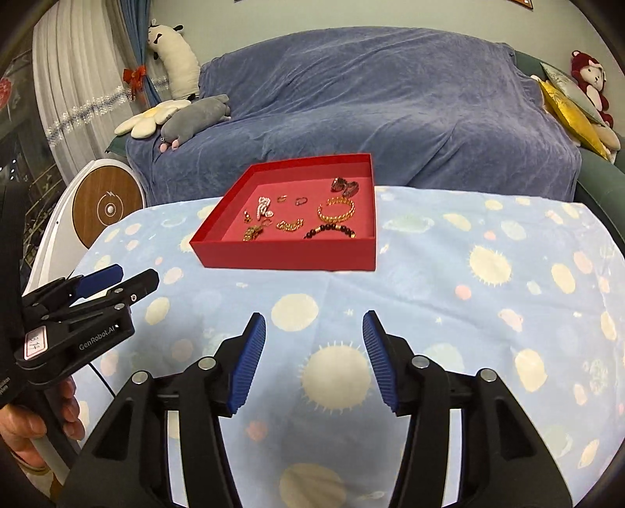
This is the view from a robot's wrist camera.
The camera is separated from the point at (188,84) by 128.5 cm.
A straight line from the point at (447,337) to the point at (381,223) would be 18.3 cm long.
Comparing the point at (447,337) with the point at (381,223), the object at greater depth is the point at (381,223).
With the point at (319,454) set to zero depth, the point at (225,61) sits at 100.6 cm.
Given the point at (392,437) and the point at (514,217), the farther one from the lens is the point at (514,217).
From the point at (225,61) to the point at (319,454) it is 185.6 cm.
